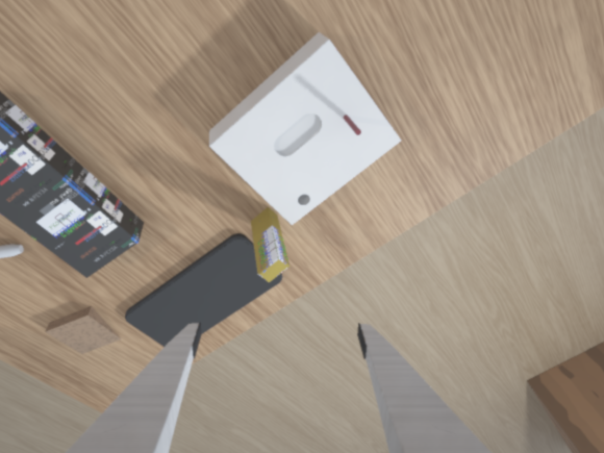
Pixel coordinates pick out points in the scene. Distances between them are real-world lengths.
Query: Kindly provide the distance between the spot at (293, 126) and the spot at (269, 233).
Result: around 3.5 inches
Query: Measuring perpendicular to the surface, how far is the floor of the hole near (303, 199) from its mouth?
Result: around 0.4 inches
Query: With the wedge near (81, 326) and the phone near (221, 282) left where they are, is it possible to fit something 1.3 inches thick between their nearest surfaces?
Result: no
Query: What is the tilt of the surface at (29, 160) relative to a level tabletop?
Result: around 0 deg
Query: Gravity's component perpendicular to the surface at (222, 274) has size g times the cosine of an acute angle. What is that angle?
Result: around 0 deg
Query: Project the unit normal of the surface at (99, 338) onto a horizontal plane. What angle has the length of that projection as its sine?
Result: around 13 deg
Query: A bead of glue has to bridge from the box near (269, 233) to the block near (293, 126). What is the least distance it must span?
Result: around 0.4 inches
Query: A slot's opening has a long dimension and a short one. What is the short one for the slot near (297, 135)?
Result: around 0.7 inches
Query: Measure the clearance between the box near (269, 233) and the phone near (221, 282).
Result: around 0.5 inches
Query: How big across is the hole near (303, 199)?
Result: around 0.4 inches
